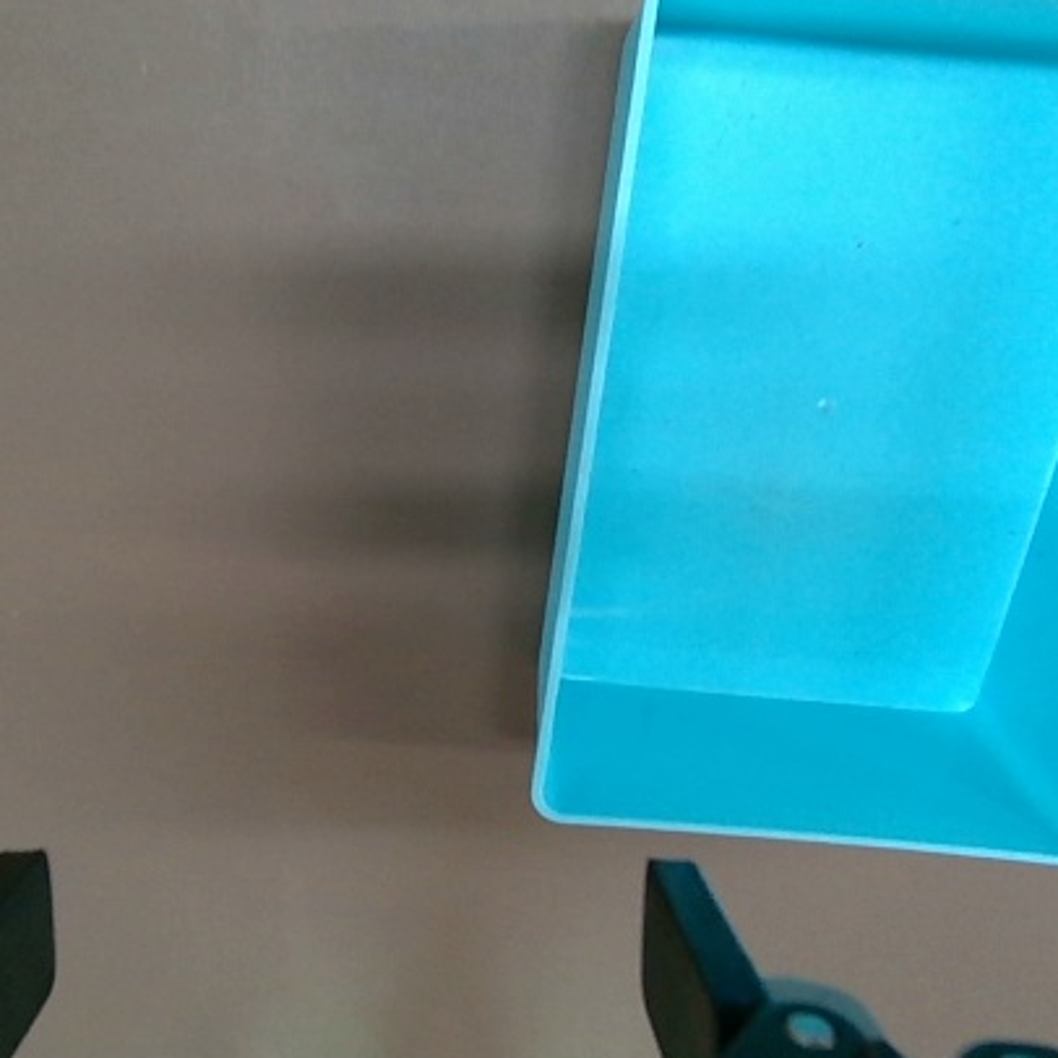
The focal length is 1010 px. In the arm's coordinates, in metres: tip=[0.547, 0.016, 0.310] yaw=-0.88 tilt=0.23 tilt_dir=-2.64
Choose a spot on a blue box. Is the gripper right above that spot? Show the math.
Blue box: at (861, 386)
Going straight down, the gripper lands at: (421, 416)
Offset right in the image ≈ 0.195 m
Offset up in the image ≈ 0.014 m
Image right, in the arm's axes = (cos(yaw), sin(yaw)) = (cos(-0.88), sin(-0.88)) = (0.637, -0.771)
Image up, in the arm's axes = (-sin(yaw), cos(yaw)) = (0.771, 0.637)
Move = offset right × image right + offset up × image up = 0.195 × (0.637, -0.771) + 0.014 × (0.771, 0.637) = (0.135, -0.141) m
Goal = tip + move = (0.547, 0.016) + (0.135, -0.141) = (0.682, -0.125) m
Distance to move = √(0.135² + (-0.141)²) = 0.195 m
Lined up (within 0.02 m)? 0.195 ≥ 0.02, so no
